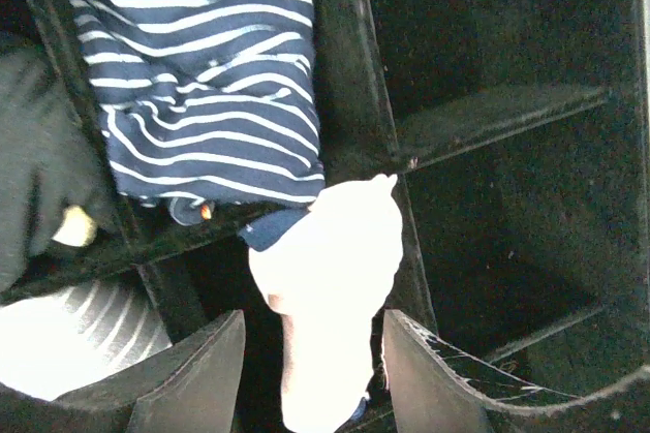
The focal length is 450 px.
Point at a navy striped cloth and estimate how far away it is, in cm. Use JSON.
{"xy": [193, 20], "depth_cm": 11.6}
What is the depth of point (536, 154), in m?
0.186
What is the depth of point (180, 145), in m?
0.112
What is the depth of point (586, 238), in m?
0.175
